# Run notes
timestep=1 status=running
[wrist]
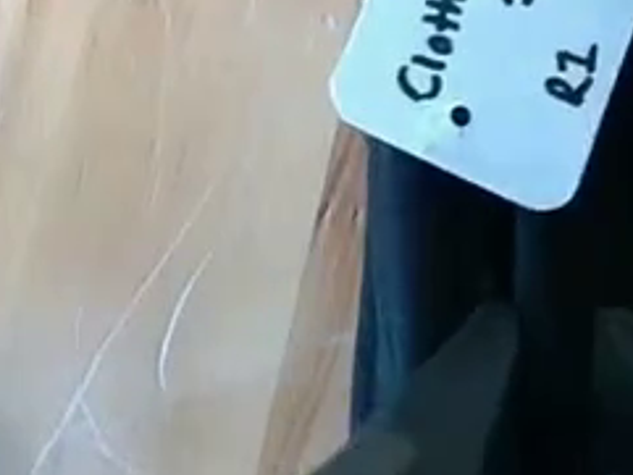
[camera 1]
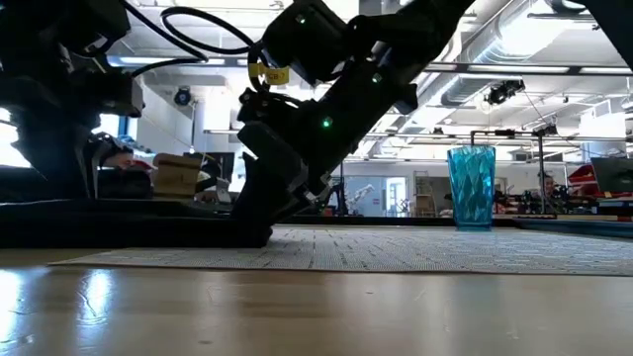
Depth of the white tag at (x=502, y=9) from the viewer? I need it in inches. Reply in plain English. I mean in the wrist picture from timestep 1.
Seen from the camera, the white tag at (x=502, y=9) lies at a depth of 4.4 inches.
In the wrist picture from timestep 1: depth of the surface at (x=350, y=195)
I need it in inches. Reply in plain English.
The camera's distance to the surface at (x=350, y=195) comes out to 5.6 inches.
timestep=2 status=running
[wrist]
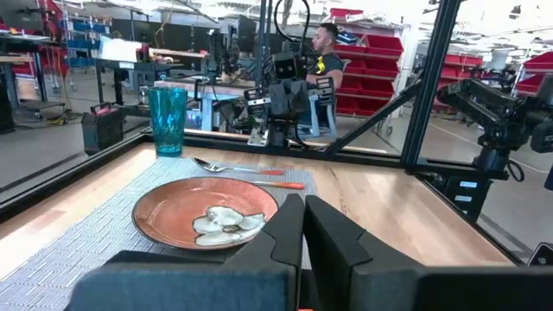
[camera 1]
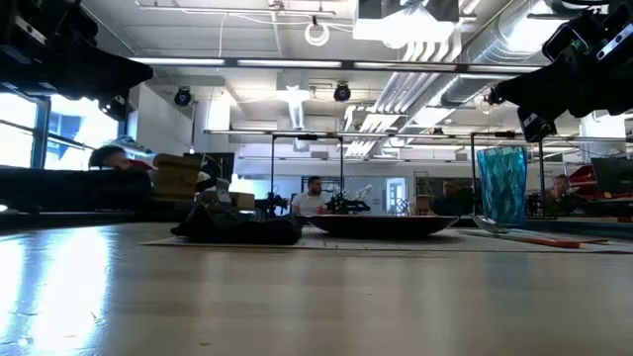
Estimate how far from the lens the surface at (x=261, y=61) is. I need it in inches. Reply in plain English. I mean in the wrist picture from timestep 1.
The surface at (x=261, y=61) sits 5.7 inches from the camera.
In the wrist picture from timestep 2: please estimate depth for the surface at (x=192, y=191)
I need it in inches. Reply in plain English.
The surface at (x=192, y=191) appears at a camera distance of 18.9 inches.
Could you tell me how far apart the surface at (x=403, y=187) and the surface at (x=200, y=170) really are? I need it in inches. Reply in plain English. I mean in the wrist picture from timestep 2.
A straight line from the surface at (x=403, y=187) to the surface at (x=200, y=170) would be 18.4 inches long.
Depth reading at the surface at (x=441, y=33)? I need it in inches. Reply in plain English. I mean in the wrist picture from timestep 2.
The image puts the surface at (x=441, y=33) at a depth of 25.1 inches.
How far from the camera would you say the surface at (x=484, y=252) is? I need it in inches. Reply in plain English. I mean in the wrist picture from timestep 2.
The depth of the surface at (x=484, y=252) is 17.1 inches.
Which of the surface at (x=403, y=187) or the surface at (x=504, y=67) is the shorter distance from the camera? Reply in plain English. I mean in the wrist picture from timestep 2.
Of the surface at (x=403, y=187) and the surface at (x=504, y=67), the one in front from the camera's view is the surface at (x=403, y=187).
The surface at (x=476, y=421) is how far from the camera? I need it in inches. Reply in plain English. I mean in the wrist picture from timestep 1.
Relative to the camera, the surface at (x=476, y=421) sits at a depth of 2.9 inches.
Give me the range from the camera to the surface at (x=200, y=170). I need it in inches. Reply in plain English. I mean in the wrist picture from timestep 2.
In camera coordinates, the surface at (x=200, y=170) has a depth of 23.6 inches.
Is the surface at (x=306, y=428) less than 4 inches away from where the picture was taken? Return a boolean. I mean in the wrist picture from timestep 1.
False
